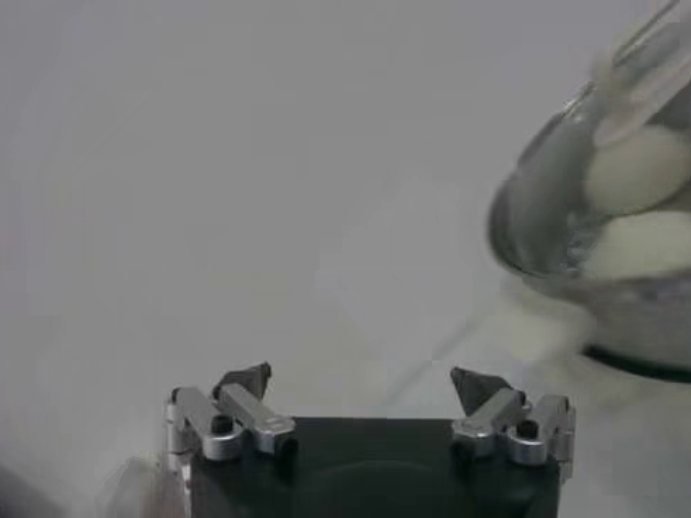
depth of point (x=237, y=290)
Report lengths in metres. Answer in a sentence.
In this image, the depth of point (x=237, y=290) is roughly 0.628 metres.
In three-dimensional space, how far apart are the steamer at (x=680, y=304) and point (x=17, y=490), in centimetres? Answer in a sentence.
Measured in 3D, the distance from the steamer at (x=680, y=304) to point (x=17, y=490) is 86.3 centimetres.
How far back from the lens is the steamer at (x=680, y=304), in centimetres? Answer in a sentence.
The steamer at (x=680, y=304) appears at a camera distance of 20.2 centimetres.
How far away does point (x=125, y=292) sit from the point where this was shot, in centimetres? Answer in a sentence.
The range from the camera to point (x=125, y=292) is 61.3 centimetres.
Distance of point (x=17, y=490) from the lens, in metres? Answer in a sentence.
In this image, the depth of point (x=17, y=490) is roughly 0.683 metres.
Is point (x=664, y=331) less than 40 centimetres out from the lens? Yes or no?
Yes
